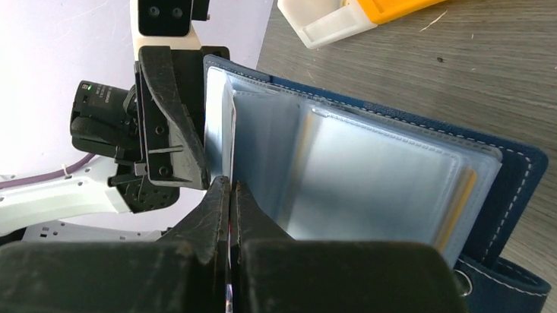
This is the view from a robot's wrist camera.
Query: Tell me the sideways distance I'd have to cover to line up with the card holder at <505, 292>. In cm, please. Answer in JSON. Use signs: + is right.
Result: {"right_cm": 9.0}
